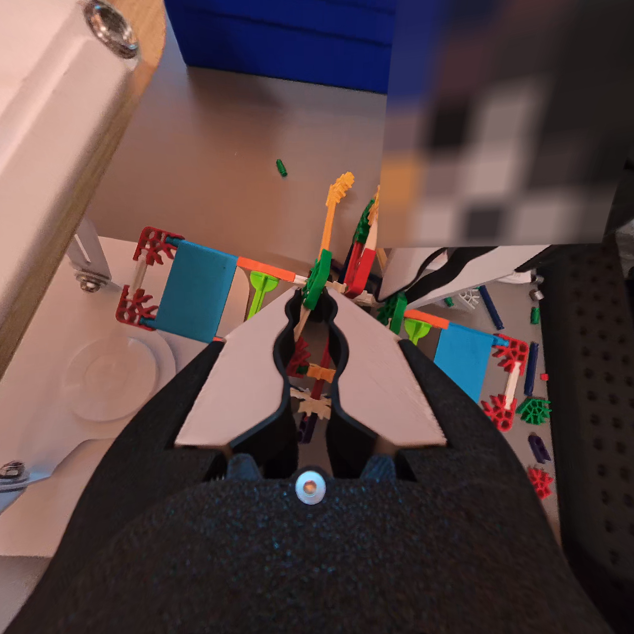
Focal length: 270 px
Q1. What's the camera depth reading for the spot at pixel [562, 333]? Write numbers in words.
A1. Twenty-seven centimetres

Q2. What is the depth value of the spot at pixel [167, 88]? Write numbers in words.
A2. Twenty-eight centimetres

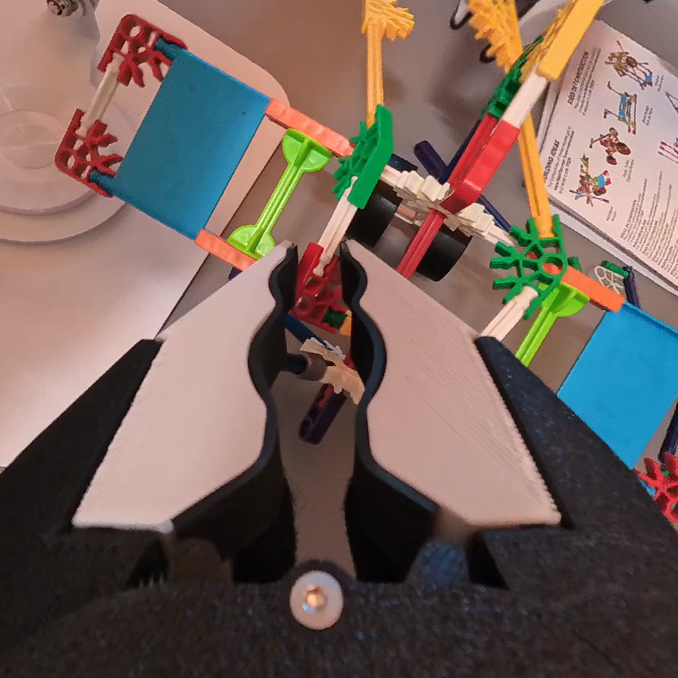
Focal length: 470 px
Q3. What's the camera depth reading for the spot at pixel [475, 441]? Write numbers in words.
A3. Eight centimetres

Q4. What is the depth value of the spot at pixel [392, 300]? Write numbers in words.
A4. Eleven centimetres

